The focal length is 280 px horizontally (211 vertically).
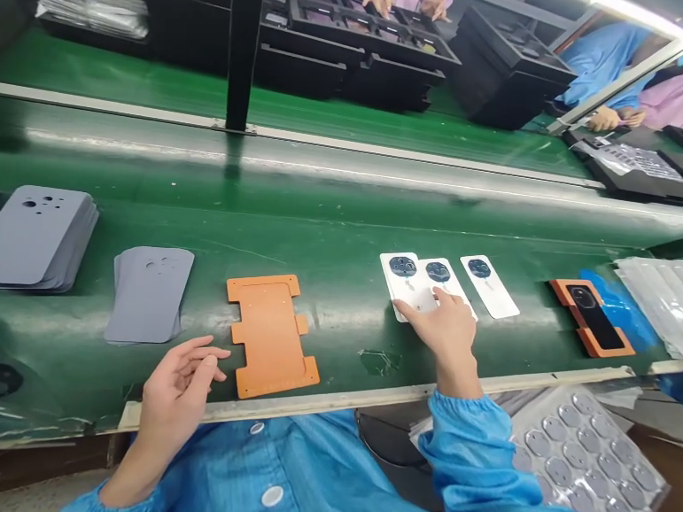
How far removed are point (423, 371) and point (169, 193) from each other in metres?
0.59

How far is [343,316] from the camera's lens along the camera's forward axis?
1.492 ft

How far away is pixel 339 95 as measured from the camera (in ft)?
2.64

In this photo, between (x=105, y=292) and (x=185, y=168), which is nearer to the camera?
(x=105, y=292)

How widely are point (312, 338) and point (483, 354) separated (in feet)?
1.04

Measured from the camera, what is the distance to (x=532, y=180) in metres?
1.00

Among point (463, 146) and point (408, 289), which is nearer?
point (408, 289)

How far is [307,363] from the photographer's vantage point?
37.6 cm

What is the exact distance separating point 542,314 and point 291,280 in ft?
1.83

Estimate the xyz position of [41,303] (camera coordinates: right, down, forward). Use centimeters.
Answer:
(-38.7, 8.3, 30.5)

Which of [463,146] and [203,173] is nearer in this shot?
[203,173]

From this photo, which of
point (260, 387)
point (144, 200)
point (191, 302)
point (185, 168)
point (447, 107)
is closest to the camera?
point (260, 387)

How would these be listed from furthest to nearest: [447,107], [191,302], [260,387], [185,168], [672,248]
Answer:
1. [672,248]
2. [447,107]
3. [185,168]
4. [191,302]
5. [260,387]

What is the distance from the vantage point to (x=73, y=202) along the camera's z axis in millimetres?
306

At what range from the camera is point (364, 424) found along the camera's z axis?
1066 mm

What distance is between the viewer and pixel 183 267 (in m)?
0.38

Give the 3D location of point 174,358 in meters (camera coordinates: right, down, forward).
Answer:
(-0.187, 0.152, 0.287)

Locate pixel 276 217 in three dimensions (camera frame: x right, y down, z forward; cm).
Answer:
(-12.2, -9.4, 49.7)

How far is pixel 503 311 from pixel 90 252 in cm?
73.7

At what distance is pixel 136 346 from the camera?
31.8 centimetres

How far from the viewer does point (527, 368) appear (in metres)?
0.57

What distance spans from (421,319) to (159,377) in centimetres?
35.7

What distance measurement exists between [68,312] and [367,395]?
0.43m
